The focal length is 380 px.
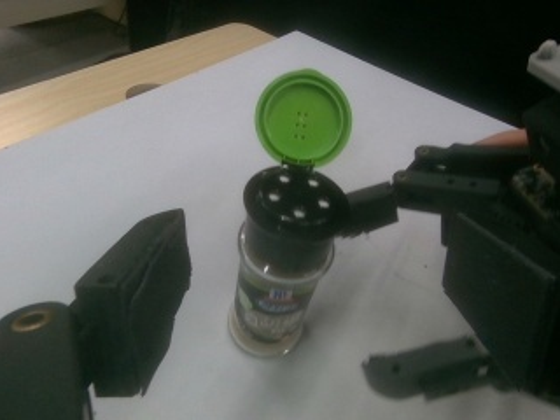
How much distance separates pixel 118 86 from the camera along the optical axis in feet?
1.298

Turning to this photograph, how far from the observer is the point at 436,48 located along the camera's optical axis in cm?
55.7

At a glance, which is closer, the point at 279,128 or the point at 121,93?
the point at 279,128

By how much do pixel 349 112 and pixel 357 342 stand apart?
0.135 m

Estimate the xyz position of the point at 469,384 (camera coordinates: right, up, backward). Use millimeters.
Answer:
(66, -61, -132)

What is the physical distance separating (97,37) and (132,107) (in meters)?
1.638

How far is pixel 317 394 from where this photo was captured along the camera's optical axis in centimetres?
19.8

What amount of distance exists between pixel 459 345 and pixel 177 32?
1452 millimetres

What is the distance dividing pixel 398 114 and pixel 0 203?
36.9 cm

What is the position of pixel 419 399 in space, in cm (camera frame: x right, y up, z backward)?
(7.6, -10.4, -20.6)

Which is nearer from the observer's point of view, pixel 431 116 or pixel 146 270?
pixel 146 270

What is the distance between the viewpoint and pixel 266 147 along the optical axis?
0.158 meters

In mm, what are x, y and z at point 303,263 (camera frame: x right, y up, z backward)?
(9, -20, -145)

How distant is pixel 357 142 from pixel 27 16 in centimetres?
138.9

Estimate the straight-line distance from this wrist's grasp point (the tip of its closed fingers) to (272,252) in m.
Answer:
0.033

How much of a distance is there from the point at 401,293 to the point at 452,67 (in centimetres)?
43.8

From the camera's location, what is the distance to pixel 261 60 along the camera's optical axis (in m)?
0.445

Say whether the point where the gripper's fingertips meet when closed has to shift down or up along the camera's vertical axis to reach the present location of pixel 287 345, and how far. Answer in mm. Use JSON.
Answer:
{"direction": "down", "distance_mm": 65}

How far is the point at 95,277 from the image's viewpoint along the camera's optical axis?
6.6cm

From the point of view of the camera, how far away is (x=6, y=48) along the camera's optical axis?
148.9cm

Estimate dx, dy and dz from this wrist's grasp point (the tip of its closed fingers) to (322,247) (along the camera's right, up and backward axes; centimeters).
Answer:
(0.6, -0.7, -2.9)

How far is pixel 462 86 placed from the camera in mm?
561

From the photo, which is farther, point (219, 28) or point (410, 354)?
point (219, 28)

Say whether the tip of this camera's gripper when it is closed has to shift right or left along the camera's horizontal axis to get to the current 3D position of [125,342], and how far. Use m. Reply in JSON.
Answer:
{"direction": "left", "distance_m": 0.037}

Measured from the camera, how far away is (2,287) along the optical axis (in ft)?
0.681

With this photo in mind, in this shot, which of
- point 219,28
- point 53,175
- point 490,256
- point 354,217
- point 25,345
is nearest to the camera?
point 25,345

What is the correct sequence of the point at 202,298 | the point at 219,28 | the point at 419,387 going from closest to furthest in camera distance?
the point at 419,387 < the point at 202,298 < the point at 219,28
